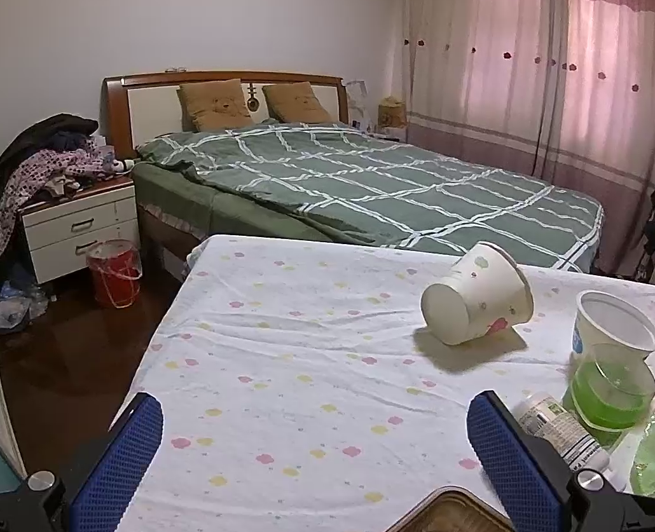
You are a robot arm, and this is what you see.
Input: what's the real distance the spot at (398, 62) to the spot at (402, 504)
Output: 373.5 cm
Input: depth from camera for the spot at (531, 513)
Output: 6.5 cm
Input: Which sits further from the lens, the spot at (189, 396) or the spot at (196, 0)?
Output: The spot at (196, 0)
Input: what is distance of the spot at (398, 62) to the camera
Output: 325.3 cm
Input: is the spot at (208, 447) nearer to camera compared to the spot at (156, 241)
Reply YES or NO.
Output: YES
Input: depth of the spot at (402, 504)
Output: 17.6 cm
